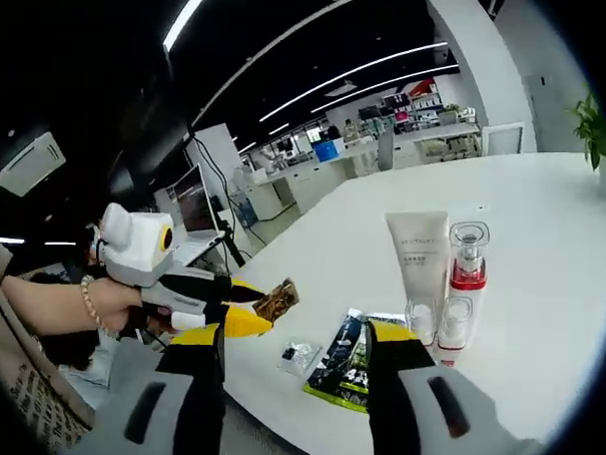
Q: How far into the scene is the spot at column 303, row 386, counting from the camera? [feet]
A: around 0.8 feet
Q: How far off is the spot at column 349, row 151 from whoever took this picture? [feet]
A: around 9.1 feet
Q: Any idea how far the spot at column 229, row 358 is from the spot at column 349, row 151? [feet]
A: around 9.4 feet
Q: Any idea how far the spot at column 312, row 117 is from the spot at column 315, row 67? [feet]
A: around 6.4 feet
